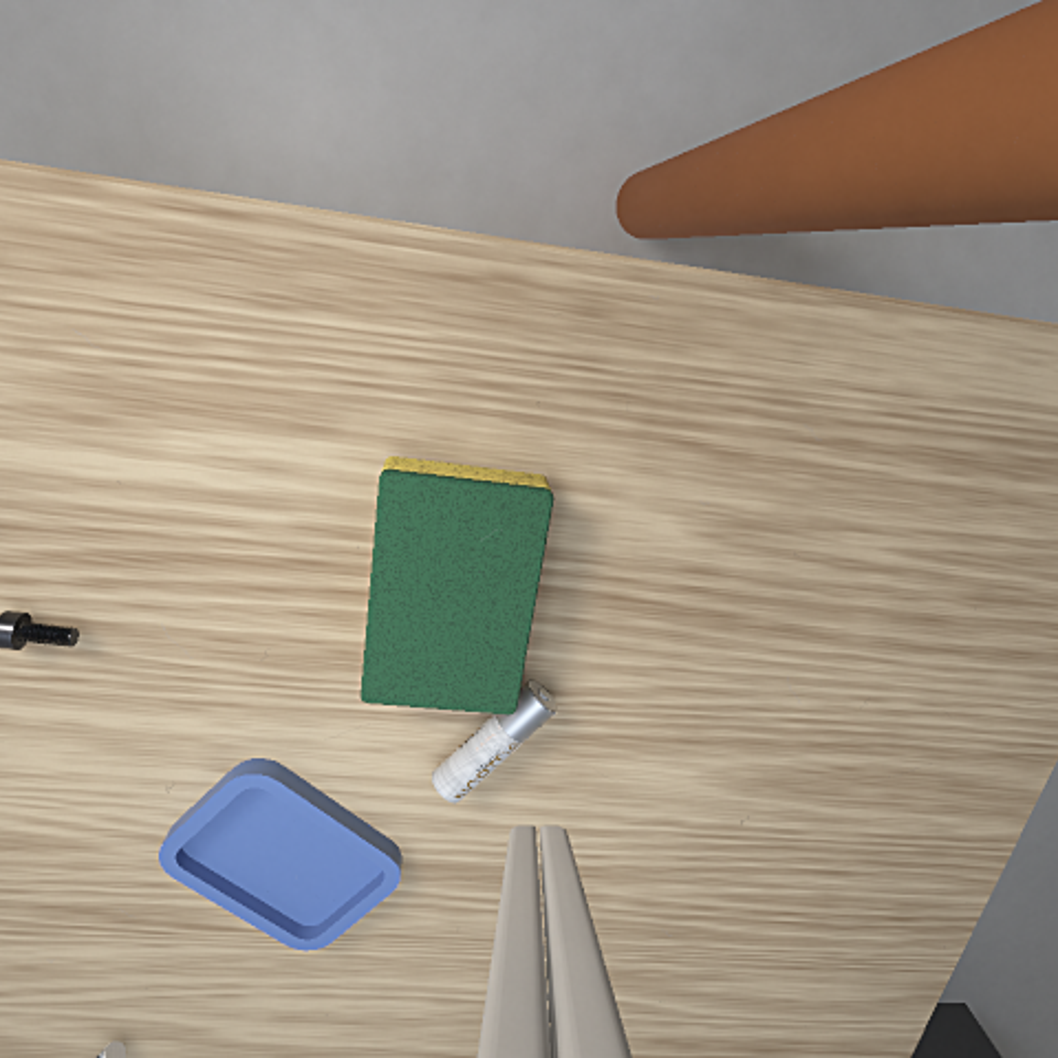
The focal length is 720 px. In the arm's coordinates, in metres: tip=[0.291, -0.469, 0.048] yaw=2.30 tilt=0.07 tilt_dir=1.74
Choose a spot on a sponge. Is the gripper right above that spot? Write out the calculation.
Sponge: at (452, 585)
Where the gripper would land: (502, 571)
Offset right in the picture ≈ -0.019 m
Offset up in the picture ≈ -0.006 m
Picture right, in the arm's axes = (cos(yaw), sin(yaw)) = (cos(2.30), sin(2.30)) = (-0.666, 0.746)
Picture up, in the arm's axes = (-sin(yaw), cos(yaw)) = (-0.746, -0.666)
Move = offset right · picture right + offset up · picture up = -0.019 · (-0.666, 0.746) + (-0.006) · (-0.746, -0.666) = (0.017, -0.010) m
Target = tip + move = (0.291, -0.469) + (0.017, -0.010) = (0.308, -0.479) m
Distance to move = √(0.017² + (-0.010)²) = 0.01972 m
Lined up (within 0.02 m)? 0.01972 < 0.02, so yes
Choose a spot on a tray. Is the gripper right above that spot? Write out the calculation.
Tray: at (281, 856)
Where the gripper would land: (502, 571)
Offset right in the picture ≈ -0.103 m
Offset up in the picture ≈ -0.160 m
Picture right, in the arm's axes = (cos(yaw), sin(yaw)) = (cos(2.30), sin(2.30)) = (-0.666, 0.746)
Picture up, in the arm's axes = (-sin(yaw), cos(yaw)) = (-0.746, -0.666)
Move = offset right · picture right + offset up · picture up = -0.103 · (-0.666, 0.746) + (-0.160) · (-0.746, -0.666) = (0.188, 0.030) m
Target = tip + move = (0.291, -0.469) + (0.188, 0.030) = (0.479, -0.439) m
Distance to move = √(0.188² + 0.030²) = 0.190 m
Lined up (within 0.02 m)? 0.190 ≥ 0.02, so no
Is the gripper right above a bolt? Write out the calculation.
Bolt: at (25, 631)
Where the gripper would land: (502, 571)
Offset right in the picture ≈ -0.189 m
Offset up in the picture ≈ -0.032 m
Picture right, in the arm's axes = (cos(yaw), sin(yaw)) = (cos(2.30), sin(2.30)) = (-0.666, 0.746)
Picture up, in the arm's axes = (-sin(yaw), cos(yaw)) = (-0.746, -0.666)
Move = offset right · picture right + offset up · picture up = -0.189 · (-0.666, 0.746) + (-0.032) · (-0.746, -0.666) = (0.150, -0.120) m
Target = tip + move = (0.291, -0.469) + (0.150, -0.120) = (0.441, -0.589) m
Distance to move = √(0.150² + (-0.120)²) = 0.192 m
Lined up (within 0.02 m)? 0.192 ≥ 0.02, so no
